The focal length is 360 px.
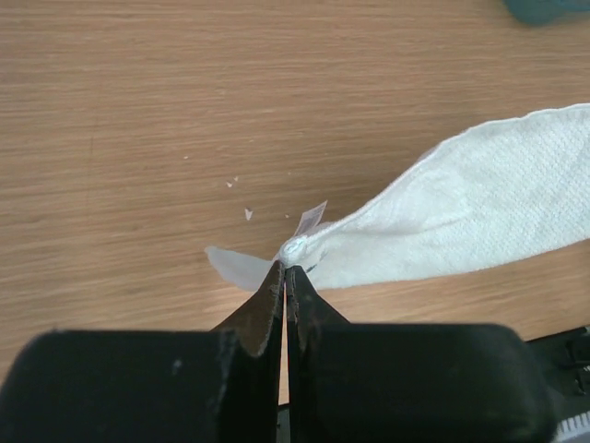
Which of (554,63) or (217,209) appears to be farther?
(554,63)

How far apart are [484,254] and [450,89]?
0.352 metres

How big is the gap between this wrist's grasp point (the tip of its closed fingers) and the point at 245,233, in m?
0.286

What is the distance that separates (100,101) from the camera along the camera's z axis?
1.369ft

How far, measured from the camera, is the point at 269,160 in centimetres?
45.0

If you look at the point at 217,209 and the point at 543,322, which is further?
the point at 543,322

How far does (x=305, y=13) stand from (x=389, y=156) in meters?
0.229

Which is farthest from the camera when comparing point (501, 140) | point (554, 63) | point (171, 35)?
point (554, 63)

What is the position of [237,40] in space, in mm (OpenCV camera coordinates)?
(-76, -238, 466)

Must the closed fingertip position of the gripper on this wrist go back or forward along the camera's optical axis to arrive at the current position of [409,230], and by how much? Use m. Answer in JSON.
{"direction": "forward", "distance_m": 0.105}

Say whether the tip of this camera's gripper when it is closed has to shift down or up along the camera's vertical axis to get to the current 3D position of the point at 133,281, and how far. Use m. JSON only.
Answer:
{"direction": "down", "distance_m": 0.045}

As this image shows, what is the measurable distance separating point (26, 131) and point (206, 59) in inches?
8.71

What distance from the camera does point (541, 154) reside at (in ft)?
0.799

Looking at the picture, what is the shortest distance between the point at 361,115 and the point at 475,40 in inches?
9.45

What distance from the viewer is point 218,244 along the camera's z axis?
0.421 metres

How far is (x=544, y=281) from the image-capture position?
51.1 cm

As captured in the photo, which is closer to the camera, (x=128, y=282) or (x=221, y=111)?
(x=128, y=282)

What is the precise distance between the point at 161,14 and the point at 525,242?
0.475 metres

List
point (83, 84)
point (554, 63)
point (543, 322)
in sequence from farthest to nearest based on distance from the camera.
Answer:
point (554, 63) → point (543, 322) → point (83, 84)

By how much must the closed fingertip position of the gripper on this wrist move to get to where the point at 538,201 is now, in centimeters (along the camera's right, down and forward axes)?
(17.6, -3.4, 10.6)

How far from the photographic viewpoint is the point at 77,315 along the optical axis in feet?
1.240

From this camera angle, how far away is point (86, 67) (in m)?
0.420

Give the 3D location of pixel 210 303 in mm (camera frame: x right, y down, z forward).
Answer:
(-96, 90, 409)

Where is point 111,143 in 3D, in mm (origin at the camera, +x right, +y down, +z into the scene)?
(-212, -92, 412)

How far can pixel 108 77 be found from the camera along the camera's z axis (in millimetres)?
423

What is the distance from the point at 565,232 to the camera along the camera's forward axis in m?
0.267

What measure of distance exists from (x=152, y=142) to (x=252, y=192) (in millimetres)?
130
